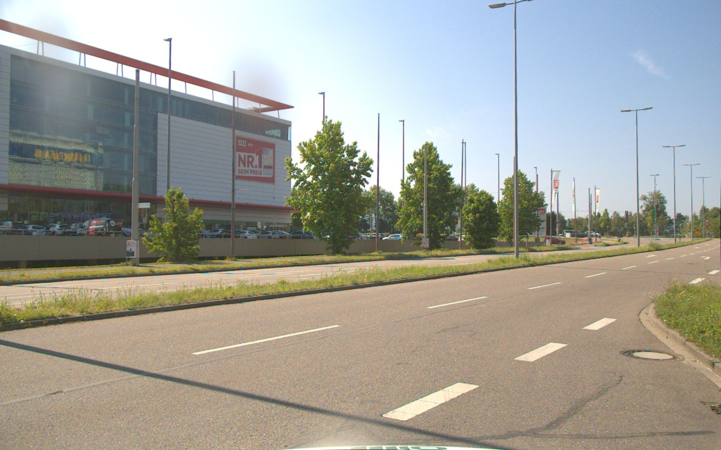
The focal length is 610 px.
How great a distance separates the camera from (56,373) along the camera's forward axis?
663cm

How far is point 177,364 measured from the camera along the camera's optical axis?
719 centimetres

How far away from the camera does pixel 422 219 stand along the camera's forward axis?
5812 centimetres

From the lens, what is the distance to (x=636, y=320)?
10.9m

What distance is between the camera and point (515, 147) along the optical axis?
95.5 feet

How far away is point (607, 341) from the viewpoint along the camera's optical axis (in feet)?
29.3

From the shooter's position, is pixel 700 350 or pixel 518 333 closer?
pixel 700 350

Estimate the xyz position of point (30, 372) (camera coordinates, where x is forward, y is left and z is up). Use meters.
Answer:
(6.74, 3.73, -1.61)

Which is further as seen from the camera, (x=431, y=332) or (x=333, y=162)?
(x=333, y=162)

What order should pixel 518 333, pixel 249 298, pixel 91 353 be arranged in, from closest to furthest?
pixel 91 353 < pixel 518 333 < pixel 249 298

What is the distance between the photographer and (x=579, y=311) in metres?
12.3

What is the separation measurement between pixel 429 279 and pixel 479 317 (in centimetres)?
835

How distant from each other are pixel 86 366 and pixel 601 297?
12273 mm

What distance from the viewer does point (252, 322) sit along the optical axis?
1046cm

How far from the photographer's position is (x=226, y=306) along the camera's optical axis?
12.5 m

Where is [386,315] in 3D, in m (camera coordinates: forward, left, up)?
(11.41, -0.38, -1.70)

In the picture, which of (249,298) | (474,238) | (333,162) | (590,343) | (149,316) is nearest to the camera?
(590,343)

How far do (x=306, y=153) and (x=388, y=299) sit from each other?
33.7 metres

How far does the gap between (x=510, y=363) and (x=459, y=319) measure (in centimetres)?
377

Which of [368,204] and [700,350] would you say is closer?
[700,350]

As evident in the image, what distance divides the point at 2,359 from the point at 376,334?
16.3 ft

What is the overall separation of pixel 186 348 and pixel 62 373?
1.74 meters

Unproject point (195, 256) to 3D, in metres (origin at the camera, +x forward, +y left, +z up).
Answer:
(36.23, 10.19, -2.02)
